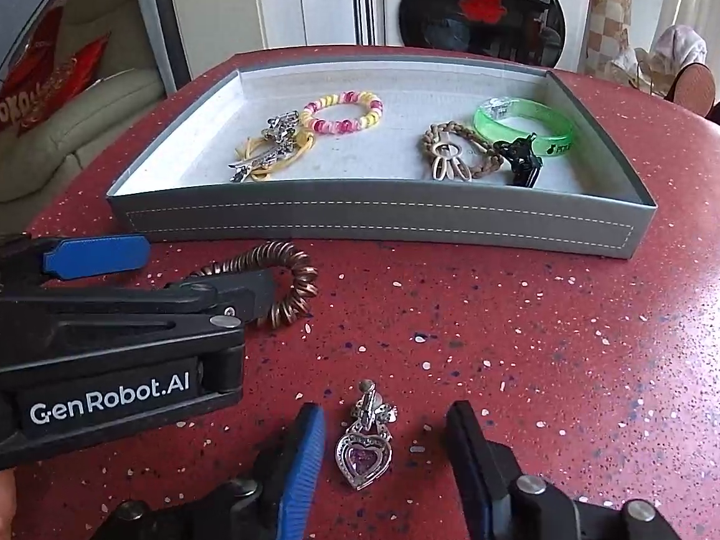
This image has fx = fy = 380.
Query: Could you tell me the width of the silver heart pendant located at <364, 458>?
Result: 20 millimetres
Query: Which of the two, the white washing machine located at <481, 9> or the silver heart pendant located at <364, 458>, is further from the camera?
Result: the white washing machine
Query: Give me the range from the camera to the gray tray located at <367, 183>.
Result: 153 millimetres
